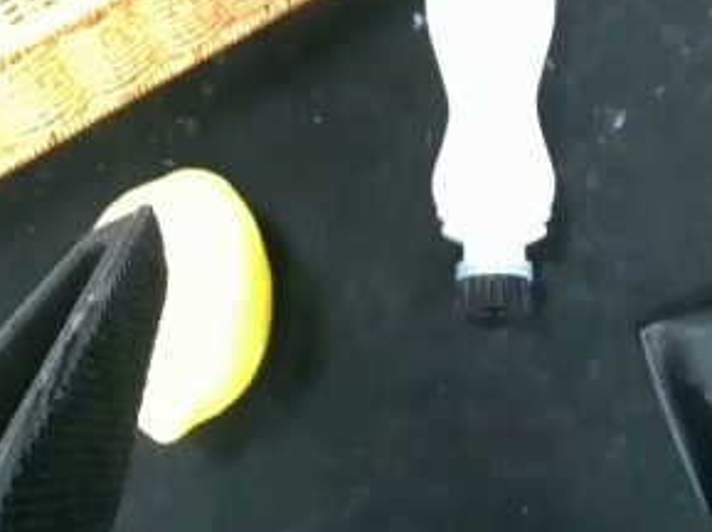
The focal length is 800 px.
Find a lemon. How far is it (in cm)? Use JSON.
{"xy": [208, 301], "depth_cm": 24.6}
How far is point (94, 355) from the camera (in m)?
0.09
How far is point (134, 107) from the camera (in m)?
0.32
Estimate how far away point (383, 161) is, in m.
0.31
